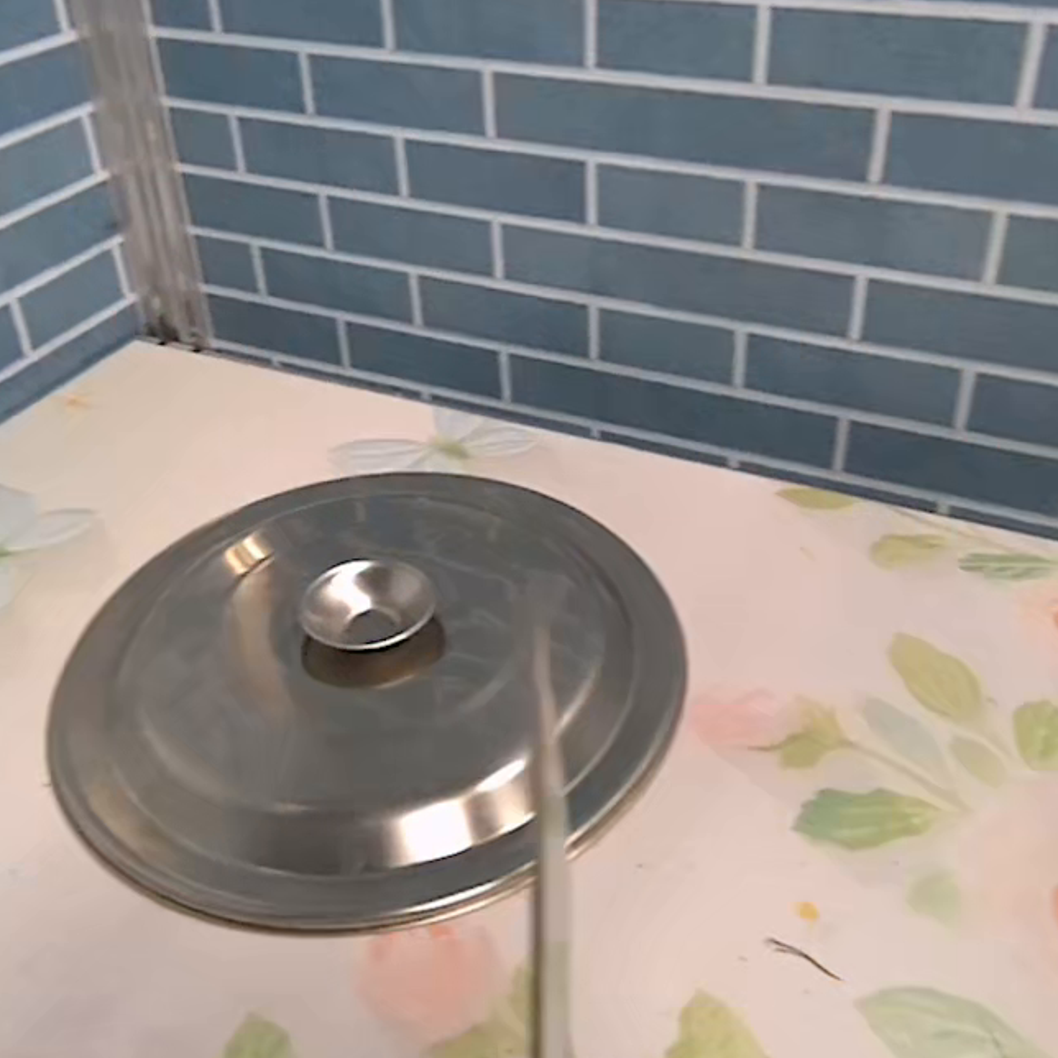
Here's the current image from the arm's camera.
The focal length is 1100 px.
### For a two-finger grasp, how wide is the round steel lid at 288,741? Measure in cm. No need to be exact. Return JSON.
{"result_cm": 25}

